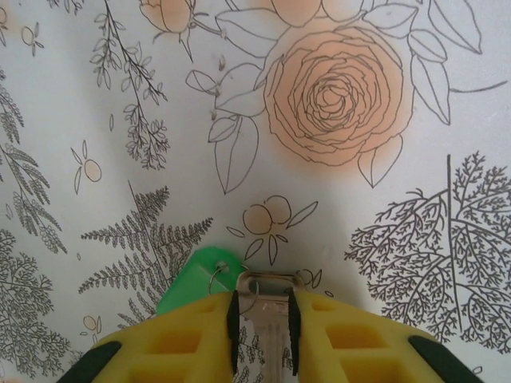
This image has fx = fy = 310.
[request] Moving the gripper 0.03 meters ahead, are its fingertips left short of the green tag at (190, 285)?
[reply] no
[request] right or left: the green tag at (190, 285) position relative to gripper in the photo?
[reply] left
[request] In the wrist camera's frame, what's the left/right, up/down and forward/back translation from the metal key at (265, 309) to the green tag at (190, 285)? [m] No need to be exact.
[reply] left 0.03 meters / up 0.01 meters / forward 0.01 meters
